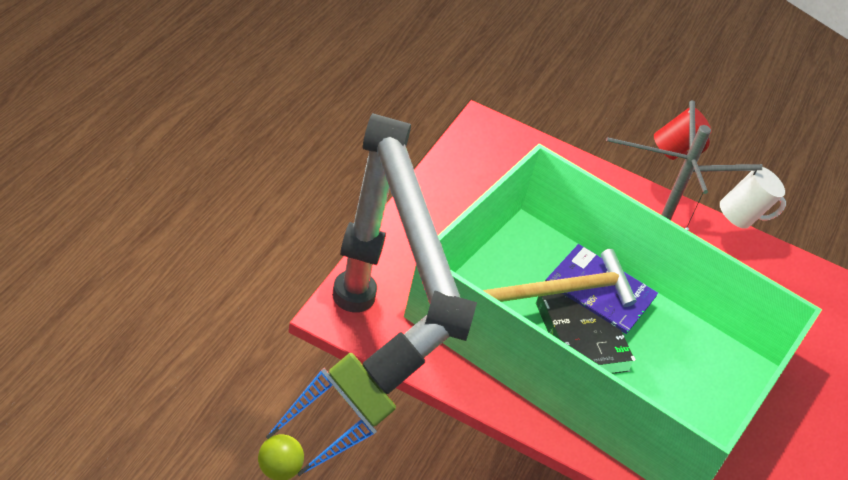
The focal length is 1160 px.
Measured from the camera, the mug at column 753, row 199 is 2.21 m away.
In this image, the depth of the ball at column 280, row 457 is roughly 1.66 m.
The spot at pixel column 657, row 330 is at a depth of 2.18 m.
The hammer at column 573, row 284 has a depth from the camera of 2.10 m.
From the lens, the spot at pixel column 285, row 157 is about 3.31 m away.
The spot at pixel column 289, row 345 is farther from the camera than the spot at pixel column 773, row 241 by 0.44 m.
